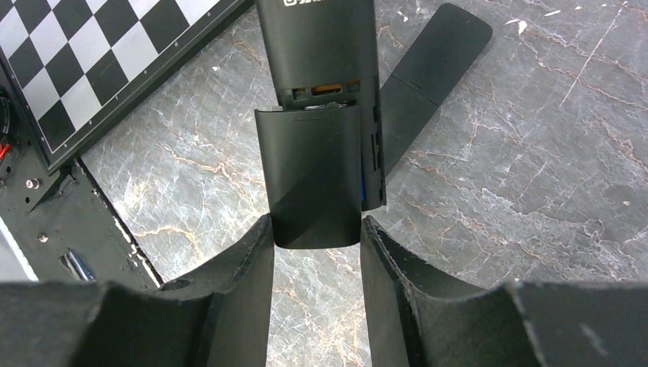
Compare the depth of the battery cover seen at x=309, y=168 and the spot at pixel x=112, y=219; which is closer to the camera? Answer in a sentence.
The battery cover seen at x=309, y=168 is closer to the camera.
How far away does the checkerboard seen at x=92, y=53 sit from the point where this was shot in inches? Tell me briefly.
Estimated at 11.0 in.
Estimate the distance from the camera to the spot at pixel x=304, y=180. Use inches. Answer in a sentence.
The spot at pixel x=304, y=180 sits about 5.0 in away.
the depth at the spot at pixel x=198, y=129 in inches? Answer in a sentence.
The depth is 10.8 in.
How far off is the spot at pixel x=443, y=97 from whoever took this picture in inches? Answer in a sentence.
The depth is 8.2 in.
